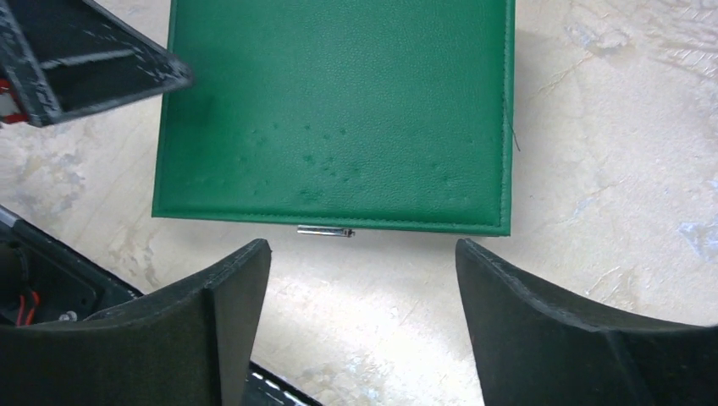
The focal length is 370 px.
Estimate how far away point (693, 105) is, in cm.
26.4
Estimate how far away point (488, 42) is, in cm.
20.8
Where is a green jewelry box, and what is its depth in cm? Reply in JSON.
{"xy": [337, 126], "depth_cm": 22.0}
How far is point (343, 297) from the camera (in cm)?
30.4
